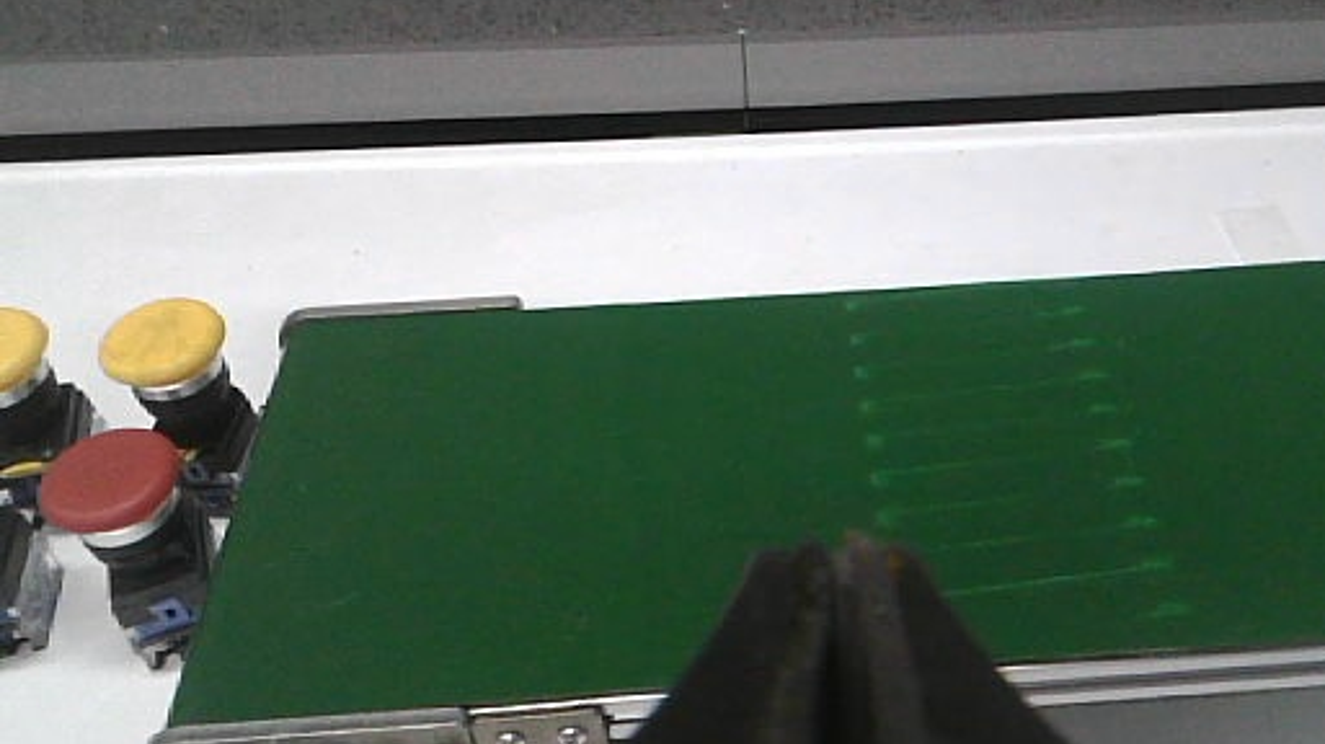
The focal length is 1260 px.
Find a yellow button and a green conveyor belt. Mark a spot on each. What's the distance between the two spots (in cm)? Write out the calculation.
Yellow button: at (164, 344), depth ~ 40.9 cm
Green conveyor belt: at (502, 507), depth ~ 37.0 cm
Offset across the image ~ 12.7 cm
Depth offset = 40.9 - 37.0 = 3.9 cm
Straight-line distance = sqrt(offset across the image**2 + depth offset**2) = sqrt(12.7**2 + 3.9**2) = 13.3 cm
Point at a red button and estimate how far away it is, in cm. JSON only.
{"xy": [112, 481], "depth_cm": 36.8}
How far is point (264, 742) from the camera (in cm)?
31.9
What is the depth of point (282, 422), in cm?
39.3
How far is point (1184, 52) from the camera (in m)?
0.609
